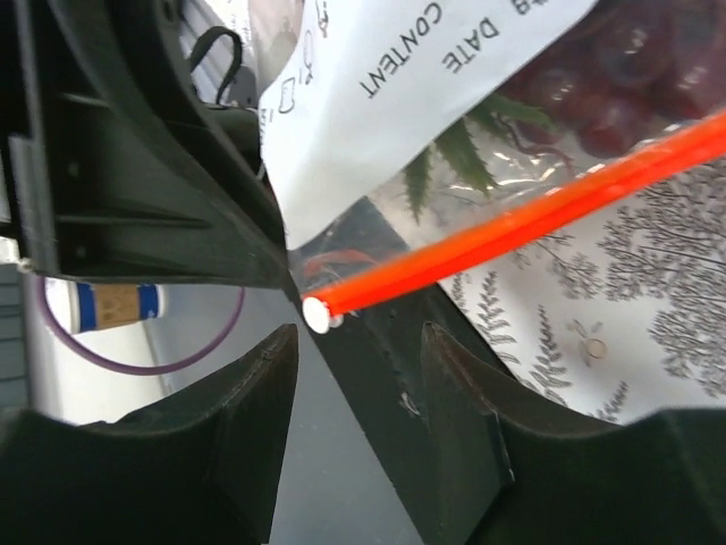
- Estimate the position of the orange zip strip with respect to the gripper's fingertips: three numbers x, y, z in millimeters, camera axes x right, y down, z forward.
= (95, -56, -26)
